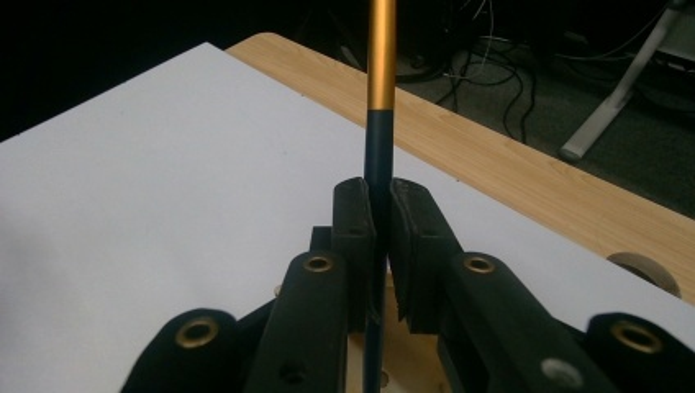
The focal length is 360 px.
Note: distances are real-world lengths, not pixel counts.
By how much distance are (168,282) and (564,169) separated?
35.8 centimetres

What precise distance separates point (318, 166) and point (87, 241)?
0.669 ft

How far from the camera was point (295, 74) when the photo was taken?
1.518ft

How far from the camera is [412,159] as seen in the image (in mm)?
328

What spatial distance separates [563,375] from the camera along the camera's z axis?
4.6 cm

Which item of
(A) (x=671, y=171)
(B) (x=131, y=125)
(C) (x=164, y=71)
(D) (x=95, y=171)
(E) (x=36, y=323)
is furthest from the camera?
(A) (x=671, y=171)

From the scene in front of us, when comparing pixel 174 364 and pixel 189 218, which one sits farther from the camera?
pixel 189 218

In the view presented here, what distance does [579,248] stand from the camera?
25.9 centimetres

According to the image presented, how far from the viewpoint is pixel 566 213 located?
0.995 ft

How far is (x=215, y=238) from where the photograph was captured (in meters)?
0.29

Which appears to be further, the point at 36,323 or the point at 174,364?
the point at 36,323

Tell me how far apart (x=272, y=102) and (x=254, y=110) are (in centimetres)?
2.3

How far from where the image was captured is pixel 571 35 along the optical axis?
5.258 feet

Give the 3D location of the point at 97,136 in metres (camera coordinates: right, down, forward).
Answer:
(-0.268, -0.064, 0.380)

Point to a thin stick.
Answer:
[379,107]

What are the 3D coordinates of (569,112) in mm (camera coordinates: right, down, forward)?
(874, -330, 1389)

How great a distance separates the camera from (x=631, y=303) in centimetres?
23.1

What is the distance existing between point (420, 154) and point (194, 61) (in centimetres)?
32.1
